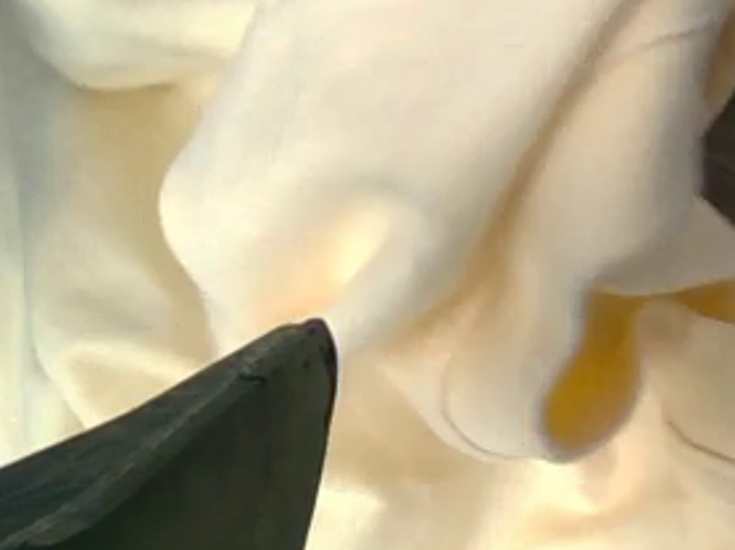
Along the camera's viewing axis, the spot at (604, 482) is 214 mm out.
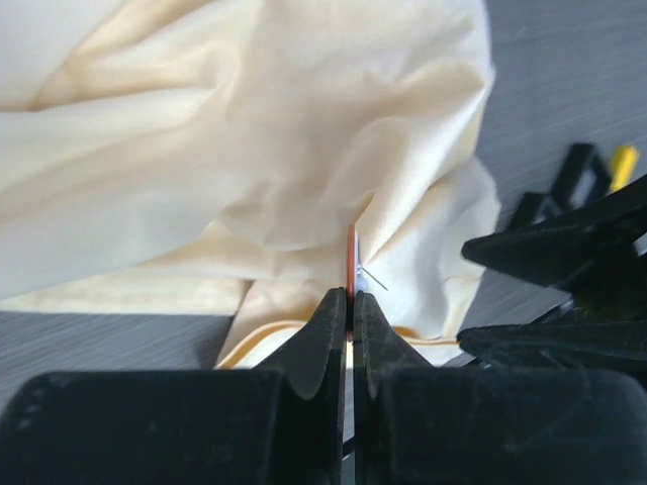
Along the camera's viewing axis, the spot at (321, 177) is 245 mm out.
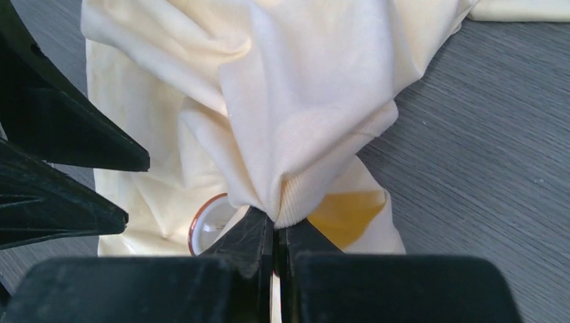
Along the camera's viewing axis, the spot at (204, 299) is 32 mm out.
